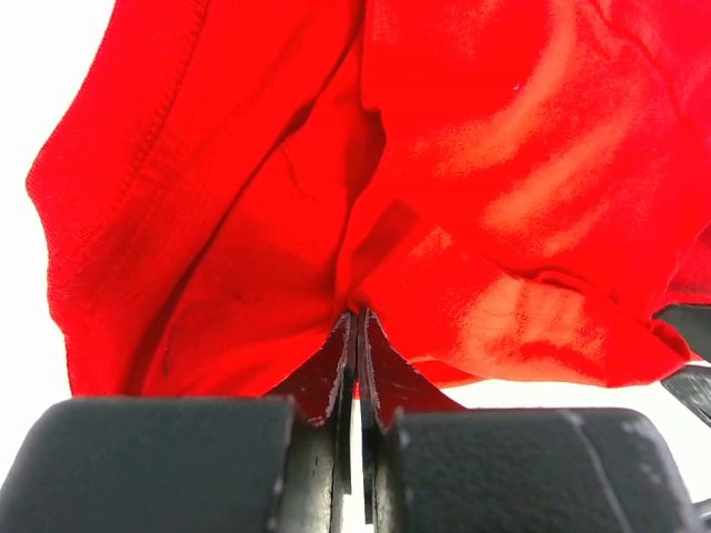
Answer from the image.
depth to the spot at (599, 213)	18.4cm
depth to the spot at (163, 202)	11.7cm
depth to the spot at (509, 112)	14.4cm
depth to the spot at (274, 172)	13.0cm
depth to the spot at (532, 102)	15.1cm
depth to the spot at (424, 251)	14.7cm
